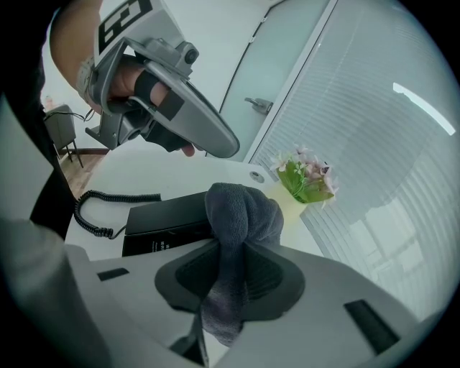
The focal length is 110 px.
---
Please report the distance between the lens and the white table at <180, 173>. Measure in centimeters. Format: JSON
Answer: {"answer_cm": 27.7}
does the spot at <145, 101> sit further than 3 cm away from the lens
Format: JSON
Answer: {"answer": true}
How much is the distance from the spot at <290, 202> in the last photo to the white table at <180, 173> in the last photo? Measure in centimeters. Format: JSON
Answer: {"answer_cm": 29.9}
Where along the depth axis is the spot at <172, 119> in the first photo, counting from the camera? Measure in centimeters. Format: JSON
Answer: {"answer_cm": 7.2}
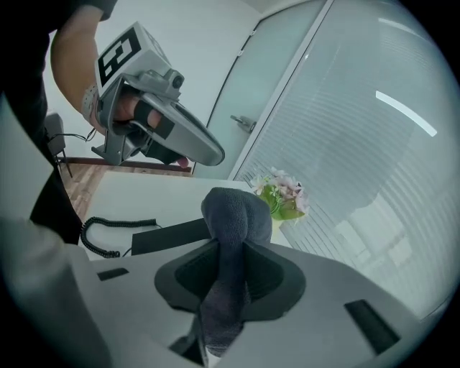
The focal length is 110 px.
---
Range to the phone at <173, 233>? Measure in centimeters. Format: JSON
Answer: {"answer_cm": 17.1}
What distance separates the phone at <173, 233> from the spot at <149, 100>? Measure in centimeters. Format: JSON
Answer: {"answer_cm": 19.6}
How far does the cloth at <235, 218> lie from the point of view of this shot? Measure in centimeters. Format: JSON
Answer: {"answer_cm": 10.5}
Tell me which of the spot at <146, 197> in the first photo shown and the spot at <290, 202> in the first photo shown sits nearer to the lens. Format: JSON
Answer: {"answer": "spot at <146, 197> in the first photo shown"}
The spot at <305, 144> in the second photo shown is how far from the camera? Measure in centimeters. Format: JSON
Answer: {"answer_cm": 34.8}
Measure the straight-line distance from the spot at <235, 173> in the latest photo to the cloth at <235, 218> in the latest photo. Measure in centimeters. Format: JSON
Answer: {"answer_cm": 58.5}
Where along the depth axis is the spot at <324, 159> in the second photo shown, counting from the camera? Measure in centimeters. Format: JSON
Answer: {"answer_cm": 29.1}
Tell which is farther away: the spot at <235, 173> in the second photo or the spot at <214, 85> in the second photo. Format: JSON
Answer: {"answer": "spot at <214, 85> in the second photo"}
